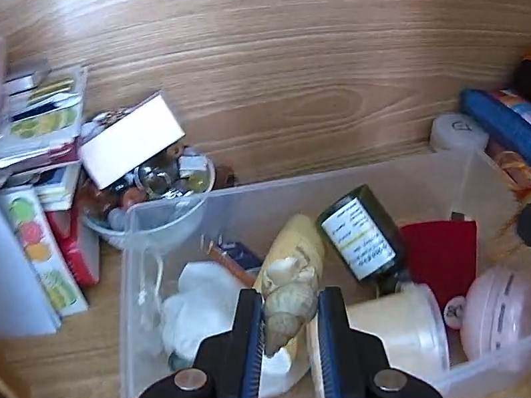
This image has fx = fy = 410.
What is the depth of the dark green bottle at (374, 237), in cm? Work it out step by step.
True size ≈ 3.9 cm
Edges: (342, 262), (394, 223)
Apparent size = √((394 - 342)² + (262 - 223)²) = 65 px
Distance = focal length · true size / apparent size = 410 · 3.9 / 65 = 24.6 cm
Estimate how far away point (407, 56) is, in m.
0.378
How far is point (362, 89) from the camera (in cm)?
38.4
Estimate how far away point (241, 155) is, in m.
0.378
